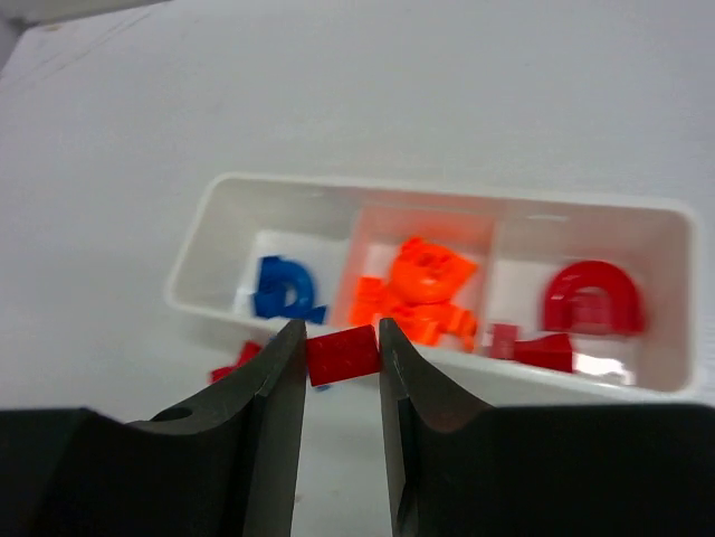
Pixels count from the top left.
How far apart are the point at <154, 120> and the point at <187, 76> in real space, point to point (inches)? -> 2.3 inches.
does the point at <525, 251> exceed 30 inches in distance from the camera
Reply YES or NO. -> NO.
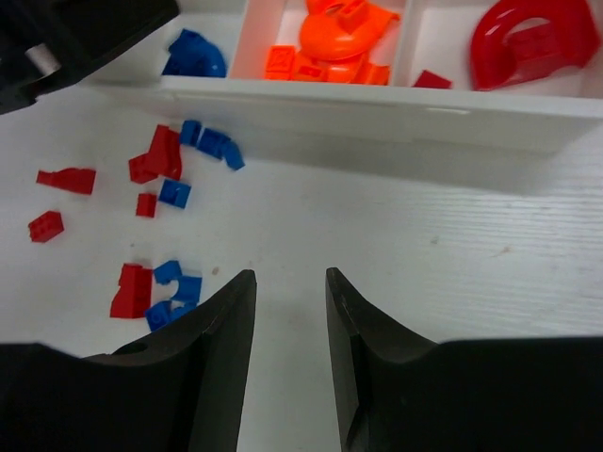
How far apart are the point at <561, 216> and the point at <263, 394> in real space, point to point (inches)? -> 7.0 inches.
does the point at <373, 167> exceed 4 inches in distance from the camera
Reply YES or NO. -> YES.
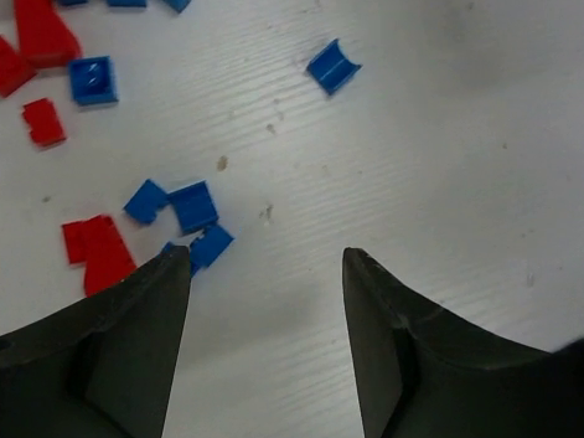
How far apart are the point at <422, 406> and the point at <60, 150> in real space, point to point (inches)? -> 6.8 inches.
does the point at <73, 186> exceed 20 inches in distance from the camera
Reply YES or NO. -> NO.
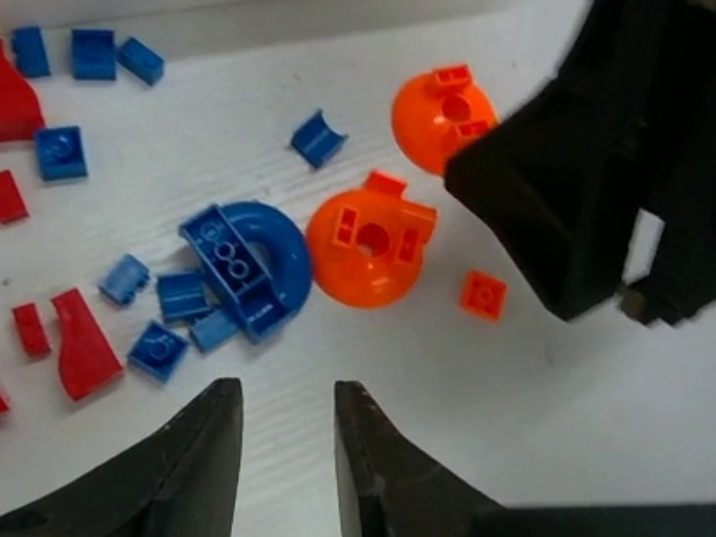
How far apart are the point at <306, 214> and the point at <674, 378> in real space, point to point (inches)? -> 6.7 inches.
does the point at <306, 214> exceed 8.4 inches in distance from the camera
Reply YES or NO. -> YES.
